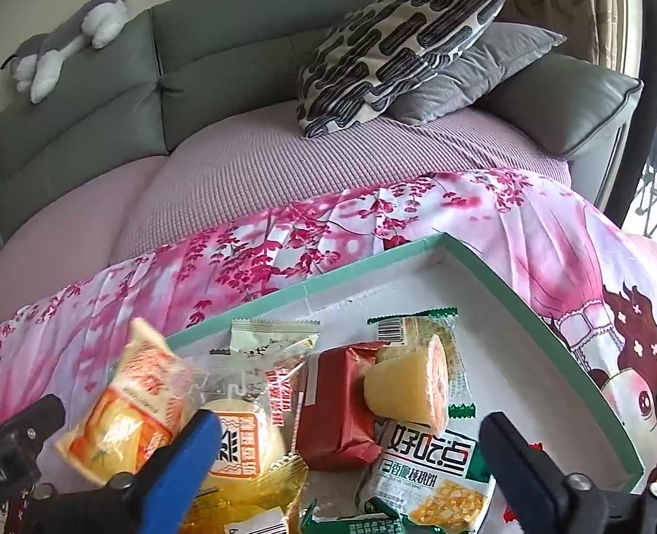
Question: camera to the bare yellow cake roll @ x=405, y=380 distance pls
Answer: Somewhere near 0.140 meters.

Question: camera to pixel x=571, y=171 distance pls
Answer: Somewhere near 0.472 meters.

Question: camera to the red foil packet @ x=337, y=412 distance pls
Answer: Somewhere near 0.148 meters.

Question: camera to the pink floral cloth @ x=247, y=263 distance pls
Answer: Somewhere near 0.302 meters.

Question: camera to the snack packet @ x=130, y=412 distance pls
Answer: Somewhere near 0.125 meters.

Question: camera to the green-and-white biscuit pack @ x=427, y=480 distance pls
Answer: Somewhere near 0.123 meters.

